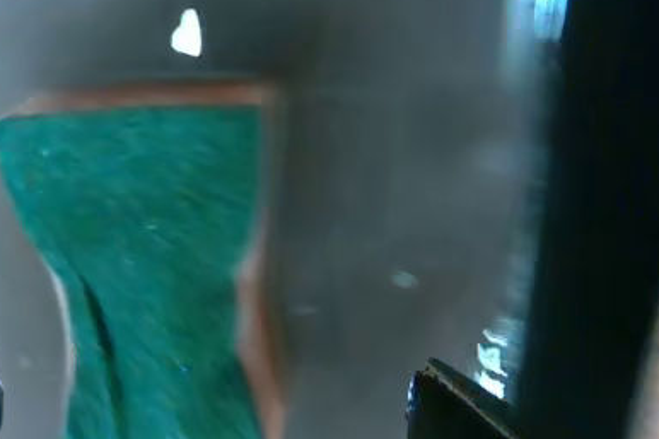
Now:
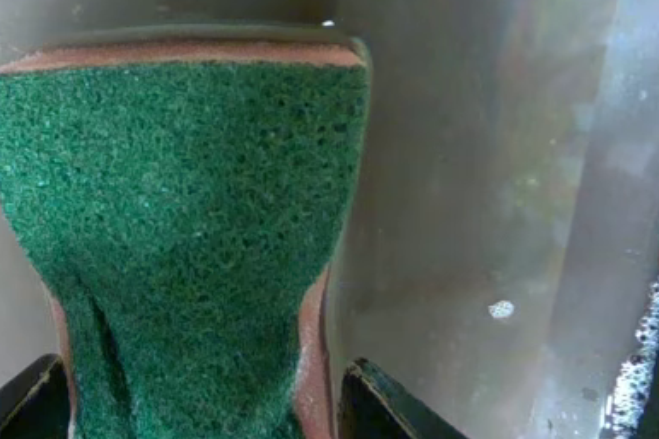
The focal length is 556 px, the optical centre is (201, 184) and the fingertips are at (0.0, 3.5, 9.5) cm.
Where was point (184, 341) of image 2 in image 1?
[147, 305]
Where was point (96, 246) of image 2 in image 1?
[81, 239]
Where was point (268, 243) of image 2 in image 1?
[203, 232]
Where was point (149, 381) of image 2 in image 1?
[125, 334]
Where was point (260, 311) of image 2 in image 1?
[201, 282]
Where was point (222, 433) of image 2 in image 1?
[179, 371]
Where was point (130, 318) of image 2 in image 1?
[109, 289]
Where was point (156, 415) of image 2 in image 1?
[131, 359]
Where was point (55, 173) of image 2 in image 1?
[51, 187]
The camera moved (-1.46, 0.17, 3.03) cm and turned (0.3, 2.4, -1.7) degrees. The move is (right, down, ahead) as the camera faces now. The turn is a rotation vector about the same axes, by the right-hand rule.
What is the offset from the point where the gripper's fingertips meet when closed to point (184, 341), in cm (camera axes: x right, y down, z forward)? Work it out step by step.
In image 1: (147, 305)
Lens distortion: small
With the camera's turn undone = (147, 305) rotated by (-0.3, -2.4, 1.7) degrees = (120, 307)
Shift in x = 120 - 184 = -64 px
Pixels from centre = 120 - 201 = -81 px
Depth = (focal length × move right - pixels from centre × move ahead) / shift = (556 × (-1.46) - (-81) × 3.03) / (-64) = (-811.76 - (-245.43)) / (-64) = -566.33 / (-64) = 8.8 cm
Right of the camera = (x - centre x) × depth / focal length = (184 - 201) × 8.8 / 556 = -0.3 cm
Down from the camera = (y - centre y) × depth / focal length = (341 - 184) × 8.8 / 556 = 2.5 cm
From the fingertips = (right, down, depth) - fingertips = (-0.3, 2.5, 8.8) - (0.0, 3.5, 9.5) = (-0.3, -1.0, -0.7) cm
Would the fingertips close on that exact spot? maybe
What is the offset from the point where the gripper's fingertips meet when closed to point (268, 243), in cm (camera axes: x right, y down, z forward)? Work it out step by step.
In image 1: (203, 232)
Lens distortion: small
With the camera's turn undone = (203, 232) rotated by (-0.3, -2.4, 1.7) degrees = (178, 235)
Shift in x = 178 - 268 = -90 px
Pixels from centre = 178 - 201 = -23 px
Depth = (focal length × move right - pixels from centre × move ahead) / shift = (556 × (-1.46) - (-23) × 3.03) / (-90) = (-811.76 - (-69.69)) / (-90) = -742.07 / (-90) = 8.2 cm
Right of the camera = (x - centre x) × depth / focal length = (268 - 201) × 8.2 / 556 = 1.0 cm
Down from the camera = (y - centre y) × depth / focal length = (243 - 184) × 8.2 / 556 = 0.9 cm
From the fingertips = (right, down, depth) - fingertips = (1.0, 0.9, 8.2) - (0.0, 3.5, 9.5) = (1.0, -2.6, -1.3) cm
Would the fingertips close on that exact spot? no
